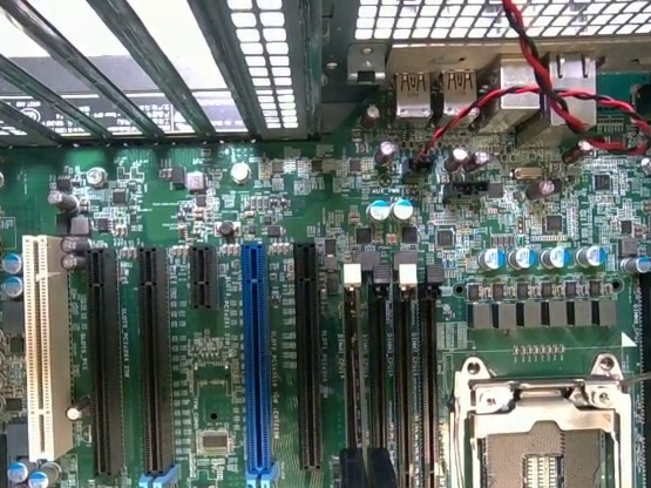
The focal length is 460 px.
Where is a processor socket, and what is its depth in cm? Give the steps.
Location: (543, 446)
Edge pixels: (454, 457), (634, 452)
Size in the image = sqrt((634 - 454)^2 + (457 - 452)^2) = 180 px
Actual size ≈ 7.6 cm
Depth = focal length * actual size / size in the image = 460 * 7.6 / 180 = 19.4 cm
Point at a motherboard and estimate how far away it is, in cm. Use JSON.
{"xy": [209, 317], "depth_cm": 18.9}
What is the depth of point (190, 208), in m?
0.188
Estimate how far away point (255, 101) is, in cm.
14.9
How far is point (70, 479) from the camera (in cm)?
18.7
